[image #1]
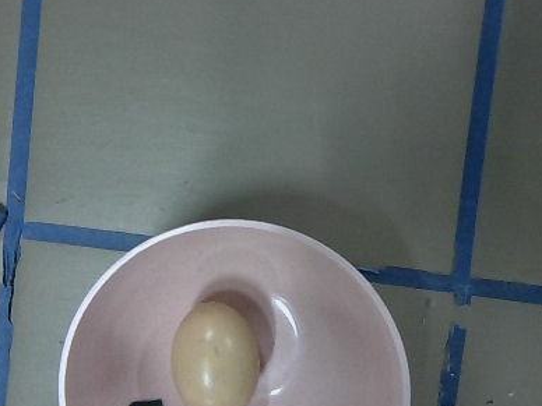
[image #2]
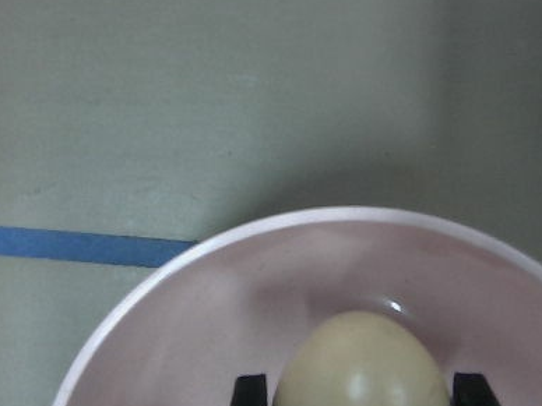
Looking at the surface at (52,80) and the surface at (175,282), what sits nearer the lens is the surface at (175,282).
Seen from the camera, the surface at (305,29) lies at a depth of 0.208 metres.
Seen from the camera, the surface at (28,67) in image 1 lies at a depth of 0.336 metres.
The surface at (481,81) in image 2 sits 0.207 metres from the camera.
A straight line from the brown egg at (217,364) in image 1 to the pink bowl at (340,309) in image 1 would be 0.063 metres long.
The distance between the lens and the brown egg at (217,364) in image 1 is 0.304 metres.
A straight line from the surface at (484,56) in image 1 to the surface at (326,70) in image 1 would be 0.081 metres long.
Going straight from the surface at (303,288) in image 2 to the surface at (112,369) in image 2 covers 0.063 metres.
